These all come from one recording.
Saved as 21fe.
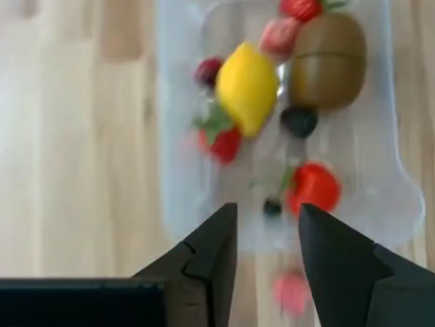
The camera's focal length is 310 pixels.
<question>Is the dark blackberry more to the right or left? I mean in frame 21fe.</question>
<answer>Right</answer>
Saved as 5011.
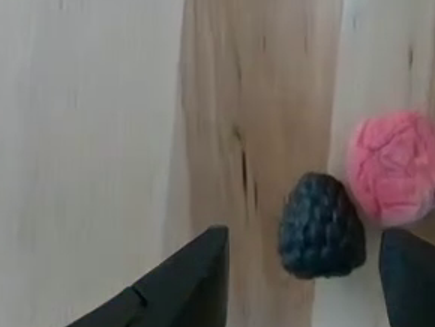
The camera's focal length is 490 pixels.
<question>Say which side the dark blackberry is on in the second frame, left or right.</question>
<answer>Right</answer>
